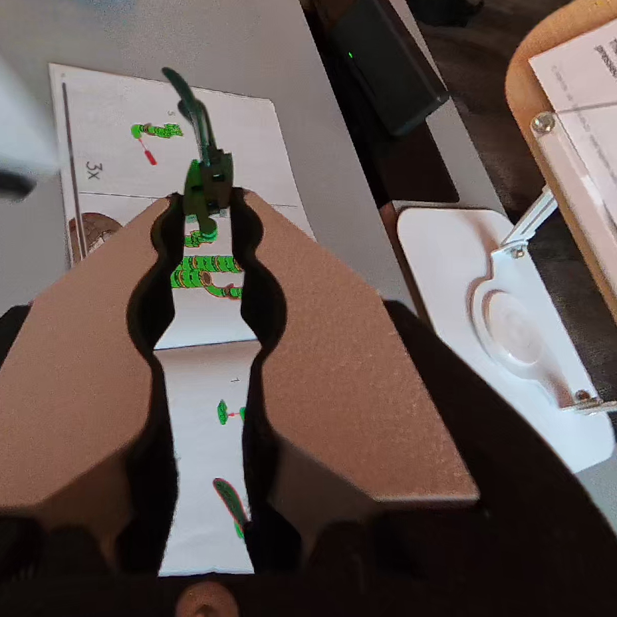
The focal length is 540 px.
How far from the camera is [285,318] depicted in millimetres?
93

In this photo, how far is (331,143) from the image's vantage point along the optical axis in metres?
0.45

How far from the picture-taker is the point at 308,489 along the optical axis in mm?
73

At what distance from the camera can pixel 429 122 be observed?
1.801 feet

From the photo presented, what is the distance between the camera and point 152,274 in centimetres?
9.9

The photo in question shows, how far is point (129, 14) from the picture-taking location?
1.184ft
